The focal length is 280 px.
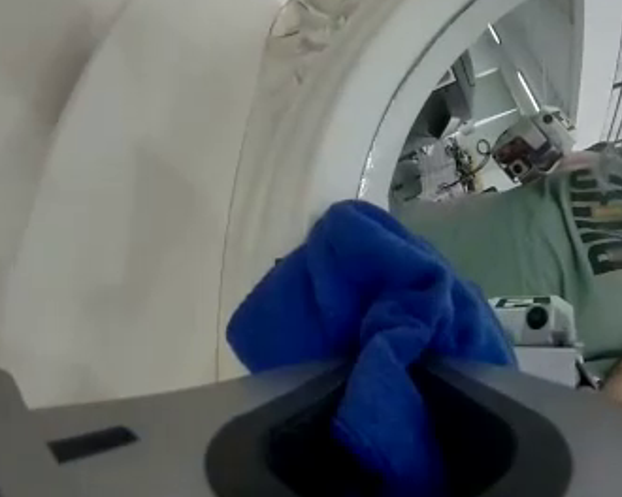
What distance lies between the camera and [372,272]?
0.104m

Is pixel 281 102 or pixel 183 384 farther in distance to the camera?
pixel 281 102

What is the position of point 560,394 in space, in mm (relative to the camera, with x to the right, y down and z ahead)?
(64, 43, 55)

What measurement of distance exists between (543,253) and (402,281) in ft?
1.495

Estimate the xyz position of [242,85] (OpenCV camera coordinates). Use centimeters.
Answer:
(-6.7, -14.0, 23.5)

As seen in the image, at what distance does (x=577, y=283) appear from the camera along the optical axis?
1.090ft

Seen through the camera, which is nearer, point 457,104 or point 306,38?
point 306,38

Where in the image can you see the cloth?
[372,336]

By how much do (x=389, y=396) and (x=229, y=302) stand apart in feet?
0.408

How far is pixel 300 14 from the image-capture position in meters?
0.197

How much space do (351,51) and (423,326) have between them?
144 mm

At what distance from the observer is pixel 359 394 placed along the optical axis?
0.282ft

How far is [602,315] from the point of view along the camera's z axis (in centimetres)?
29.3

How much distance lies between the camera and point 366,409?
0.083 metres

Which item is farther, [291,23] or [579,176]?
[579,176]

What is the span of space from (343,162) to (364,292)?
72 millimetres

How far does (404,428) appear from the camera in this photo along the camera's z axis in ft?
0.261

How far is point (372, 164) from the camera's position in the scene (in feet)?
0.512
